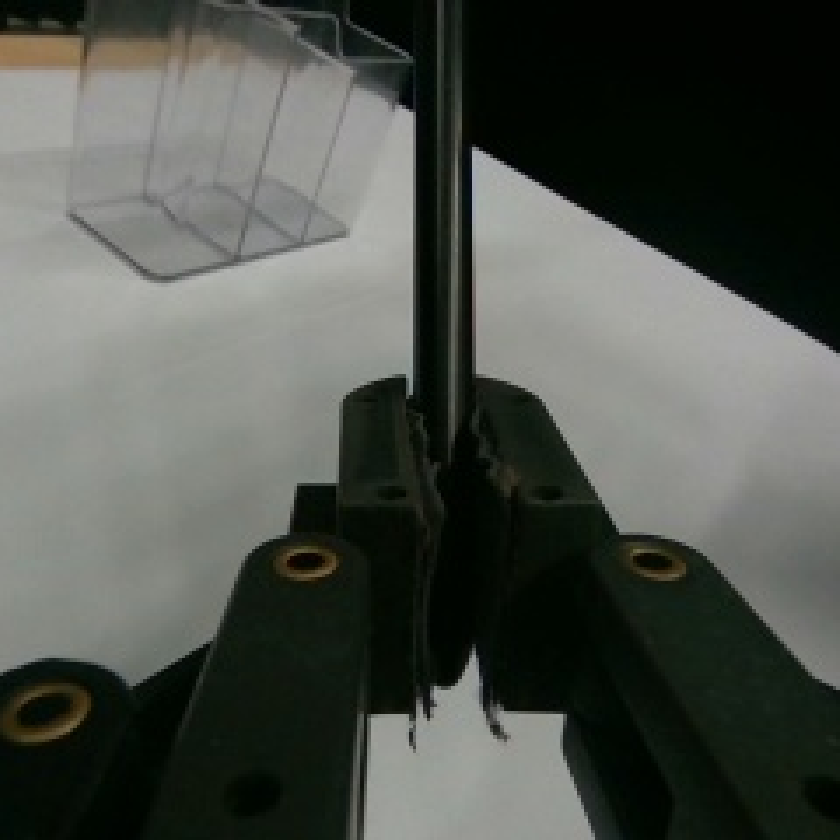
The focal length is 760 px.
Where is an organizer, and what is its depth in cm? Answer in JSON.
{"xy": [236, 92], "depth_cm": 26.4}
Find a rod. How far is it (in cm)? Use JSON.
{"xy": [442, 152], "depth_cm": 8.4}
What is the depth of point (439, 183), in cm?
8.3
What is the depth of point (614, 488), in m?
0.284
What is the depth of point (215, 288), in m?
0.299
